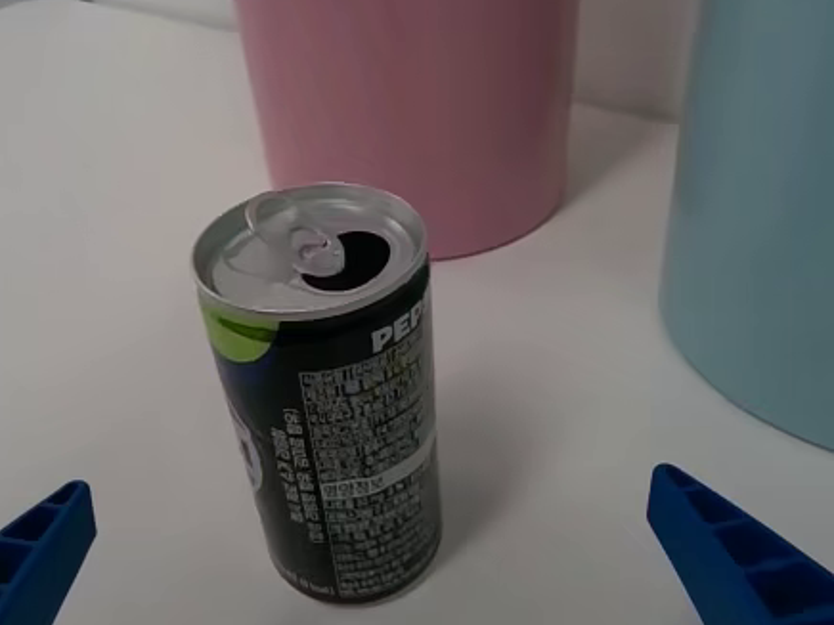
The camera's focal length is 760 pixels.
The object referred to as the can near column 328, row 419 is roughly 11.2 centimeters long.
Side to side, the width of the can near column 328, row 419 is about 4.7 centimeters.
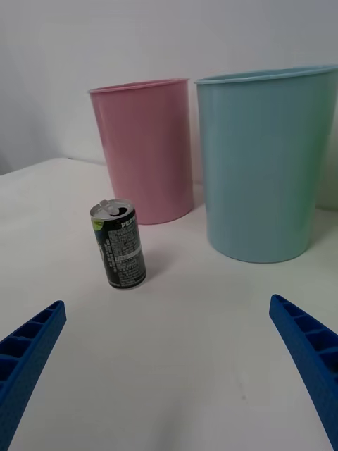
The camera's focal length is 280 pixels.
The object referred to as the small dark aluminum can near column 118, row 243 is roughly 11.3 centimeters long.
Side to side, the width of the small dark aluminum can near column 118, row 243 is about 5.0 centimeters.
